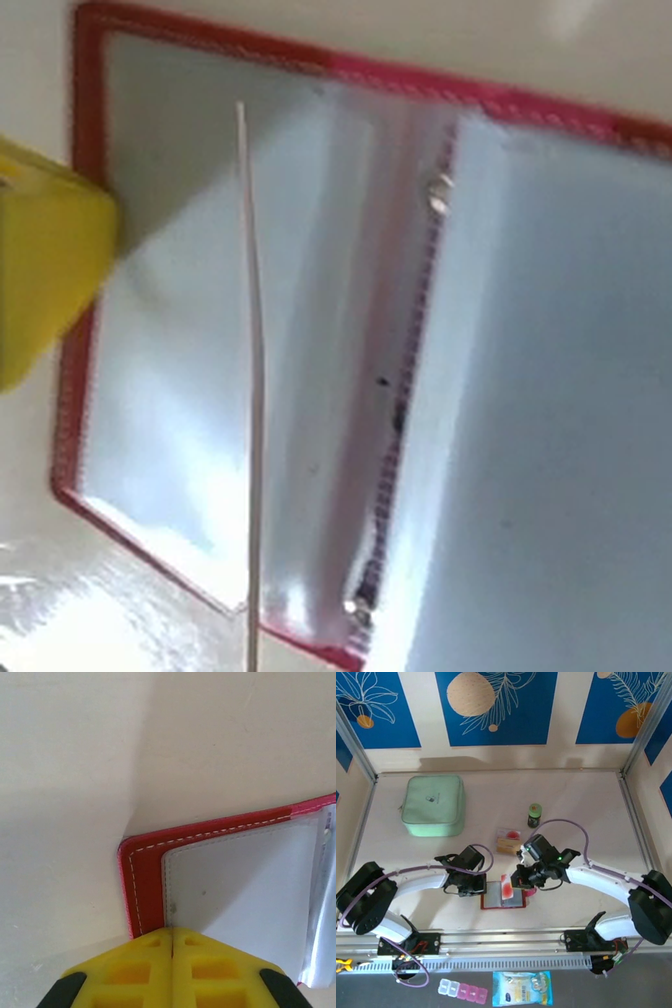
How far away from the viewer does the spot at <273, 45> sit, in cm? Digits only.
16
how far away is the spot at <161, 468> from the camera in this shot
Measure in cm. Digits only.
20
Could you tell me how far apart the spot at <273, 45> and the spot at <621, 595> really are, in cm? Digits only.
10
